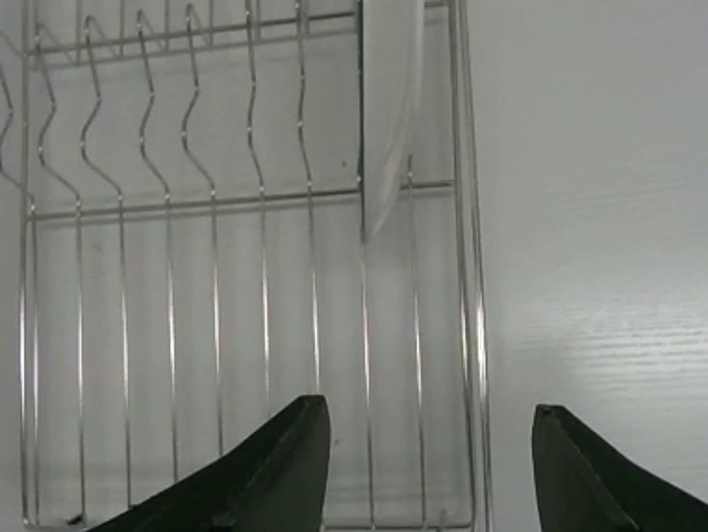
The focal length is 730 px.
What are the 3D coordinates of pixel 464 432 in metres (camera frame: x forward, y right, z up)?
(0.418, 0.065, -0.098)

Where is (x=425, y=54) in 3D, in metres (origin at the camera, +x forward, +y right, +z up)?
(0.457, 0.045, 0.130)

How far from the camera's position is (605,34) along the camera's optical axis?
0.43 m

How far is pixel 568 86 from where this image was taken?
1.415ft

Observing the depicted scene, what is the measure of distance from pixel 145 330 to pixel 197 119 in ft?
0.46

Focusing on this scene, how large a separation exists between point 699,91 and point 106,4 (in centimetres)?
38.7

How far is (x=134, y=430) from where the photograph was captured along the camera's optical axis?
47.2 centimetres

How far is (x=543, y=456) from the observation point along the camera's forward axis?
128 millimetres

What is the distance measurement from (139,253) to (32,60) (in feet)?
0.52

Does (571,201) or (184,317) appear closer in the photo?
(571,201)

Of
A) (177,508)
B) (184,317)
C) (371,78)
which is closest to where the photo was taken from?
(177,508)

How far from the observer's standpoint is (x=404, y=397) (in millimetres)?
430

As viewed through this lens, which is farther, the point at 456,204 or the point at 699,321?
the point at 456,204

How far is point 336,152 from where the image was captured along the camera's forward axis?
46.2 centimetres

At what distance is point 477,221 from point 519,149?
50 mm

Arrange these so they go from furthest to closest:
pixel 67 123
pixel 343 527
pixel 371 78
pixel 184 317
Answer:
1. pixel 67 123
2. pixel 184 317
3. pixel 343 527
4. pixel 371 78

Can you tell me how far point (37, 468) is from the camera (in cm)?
48.6

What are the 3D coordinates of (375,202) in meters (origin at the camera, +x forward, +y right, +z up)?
(0.317, 0.010, 0.027)

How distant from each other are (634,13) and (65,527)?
47.4 cm

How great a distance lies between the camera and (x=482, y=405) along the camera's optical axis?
41.5cm

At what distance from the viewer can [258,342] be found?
45.8 cm

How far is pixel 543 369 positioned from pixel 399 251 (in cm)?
11.1
